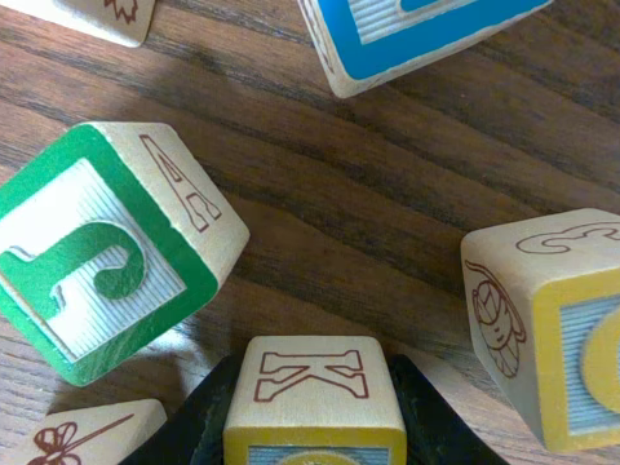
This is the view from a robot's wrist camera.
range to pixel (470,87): 3.2 inches.
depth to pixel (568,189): 3.4 inches.
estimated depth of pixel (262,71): 3.2 inches.
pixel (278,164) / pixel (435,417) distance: 2.1 inches.
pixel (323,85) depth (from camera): 3.2 inches.
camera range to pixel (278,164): 3.4 inches.
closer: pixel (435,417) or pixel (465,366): Pixel (435,417).
